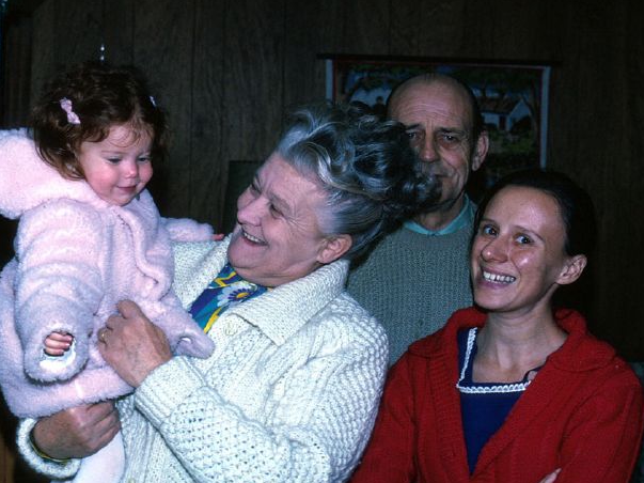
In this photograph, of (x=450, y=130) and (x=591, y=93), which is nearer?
(x=450, y=130)

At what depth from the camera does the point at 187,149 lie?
142 inches

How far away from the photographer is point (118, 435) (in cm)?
160

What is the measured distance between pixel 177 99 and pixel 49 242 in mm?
2225

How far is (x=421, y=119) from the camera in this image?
2081mm

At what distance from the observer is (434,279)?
2.10 meters

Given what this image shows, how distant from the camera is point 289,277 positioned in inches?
66.1

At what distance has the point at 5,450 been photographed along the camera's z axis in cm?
260

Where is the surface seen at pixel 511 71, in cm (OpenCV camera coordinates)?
(93, -84, 382)

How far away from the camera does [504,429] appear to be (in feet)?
5.24

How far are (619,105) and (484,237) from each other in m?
2.58

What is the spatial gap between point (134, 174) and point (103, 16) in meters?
2.16

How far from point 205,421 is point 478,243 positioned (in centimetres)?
78

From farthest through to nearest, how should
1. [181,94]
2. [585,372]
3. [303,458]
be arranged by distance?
1. [181,94]
2. [585,372]
3. [303,458]

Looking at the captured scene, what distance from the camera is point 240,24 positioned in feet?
11.8

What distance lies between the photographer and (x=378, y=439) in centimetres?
172

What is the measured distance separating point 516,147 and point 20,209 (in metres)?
2.84

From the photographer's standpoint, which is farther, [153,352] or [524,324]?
[524,324]

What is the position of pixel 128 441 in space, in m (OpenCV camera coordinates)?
(-0.40, 0.41, 1.59)

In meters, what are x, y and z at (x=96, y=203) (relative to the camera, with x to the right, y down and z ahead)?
(-0.46, -0.08, 1.58)

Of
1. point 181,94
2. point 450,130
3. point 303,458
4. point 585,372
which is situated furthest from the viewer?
point 181,94

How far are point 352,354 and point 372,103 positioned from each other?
7.82 feet
